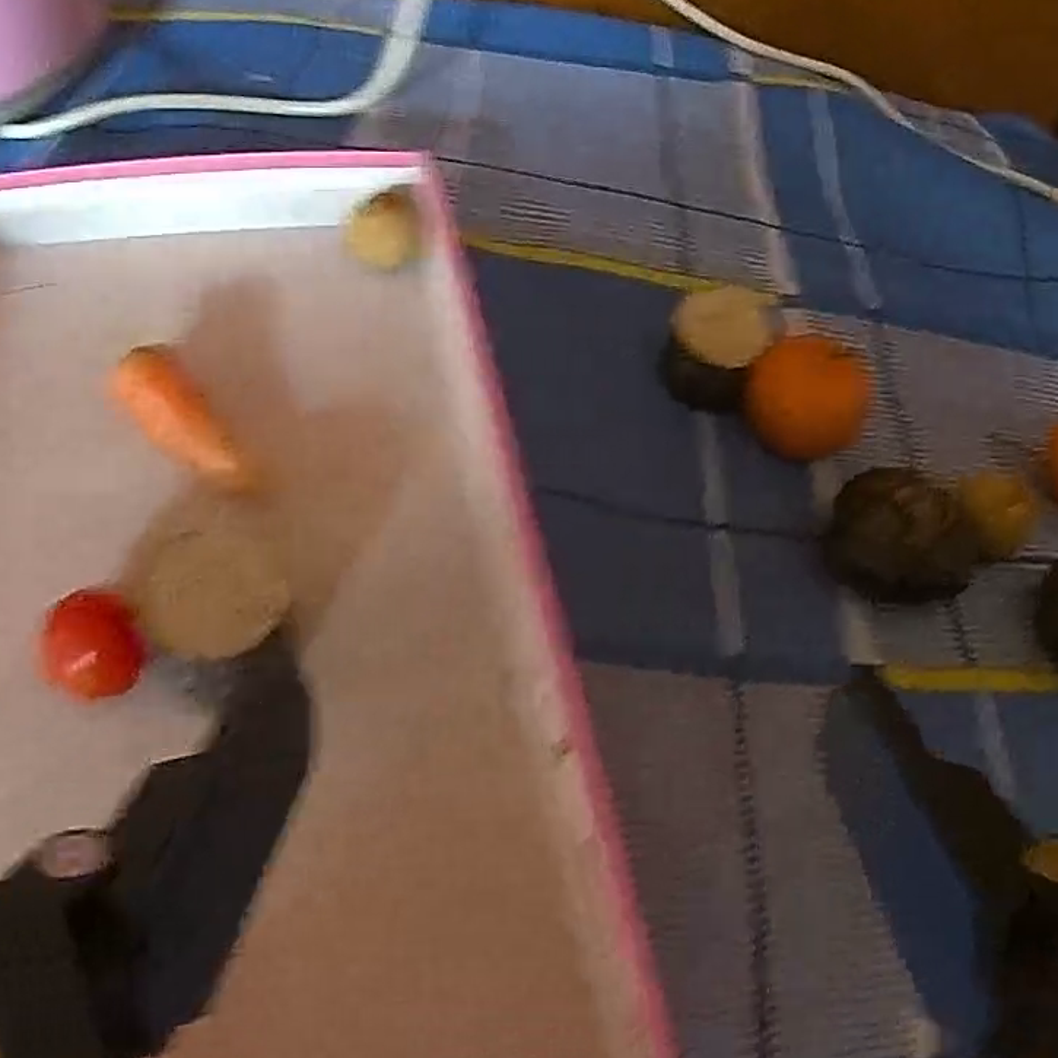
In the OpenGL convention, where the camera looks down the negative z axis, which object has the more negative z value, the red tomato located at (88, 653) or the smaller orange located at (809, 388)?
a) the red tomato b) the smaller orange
b
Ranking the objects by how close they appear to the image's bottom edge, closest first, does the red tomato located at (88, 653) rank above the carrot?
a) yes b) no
a
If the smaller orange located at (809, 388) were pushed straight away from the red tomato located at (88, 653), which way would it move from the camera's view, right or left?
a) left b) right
b
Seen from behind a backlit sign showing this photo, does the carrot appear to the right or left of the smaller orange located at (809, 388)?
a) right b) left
a
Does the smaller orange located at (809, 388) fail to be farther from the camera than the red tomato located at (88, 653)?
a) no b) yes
a
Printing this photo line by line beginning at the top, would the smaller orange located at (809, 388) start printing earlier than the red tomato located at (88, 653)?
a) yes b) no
a
